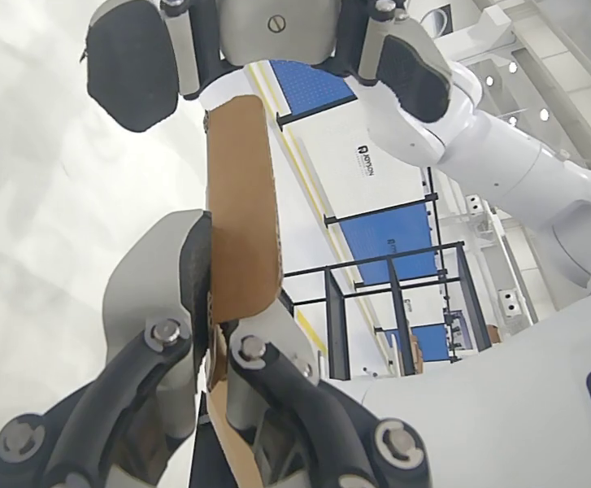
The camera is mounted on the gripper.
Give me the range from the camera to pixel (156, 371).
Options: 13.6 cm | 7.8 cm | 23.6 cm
7.8 cm
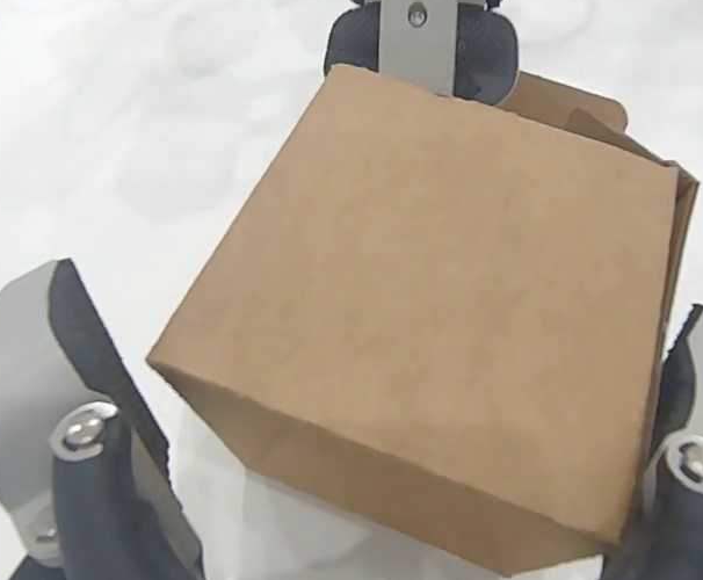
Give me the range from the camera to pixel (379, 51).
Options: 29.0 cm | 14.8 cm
14.8 cm
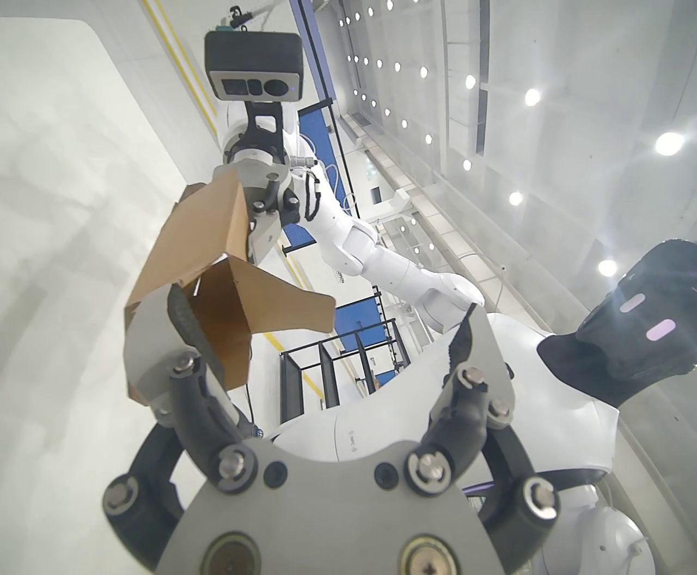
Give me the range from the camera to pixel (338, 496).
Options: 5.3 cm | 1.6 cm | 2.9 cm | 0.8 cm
5.3 cm
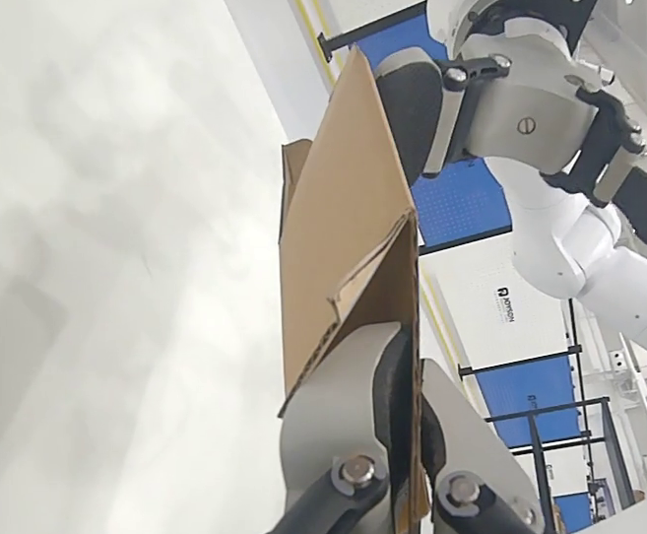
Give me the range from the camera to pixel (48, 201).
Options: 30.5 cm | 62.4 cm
30.5 cm
